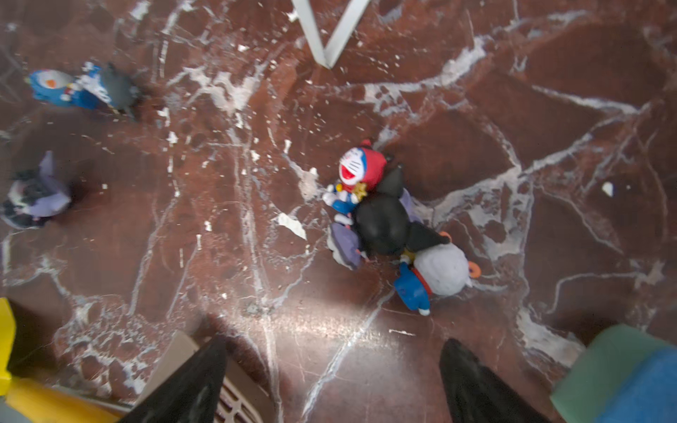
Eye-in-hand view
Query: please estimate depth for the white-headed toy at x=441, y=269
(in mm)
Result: About 136mm
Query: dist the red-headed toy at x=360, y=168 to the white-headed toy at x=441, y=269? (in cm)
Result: About 7.2cm
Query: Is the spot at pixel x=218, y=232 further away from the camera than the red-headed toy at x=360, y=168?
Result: Yes
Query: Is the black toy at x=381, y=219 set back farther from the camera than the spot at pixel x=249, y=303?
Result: No
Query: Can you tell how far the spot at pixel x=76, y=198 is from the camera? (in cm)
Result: About 23.1cm
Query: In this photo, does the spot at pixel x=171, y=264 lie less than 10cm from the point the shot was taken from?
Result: No
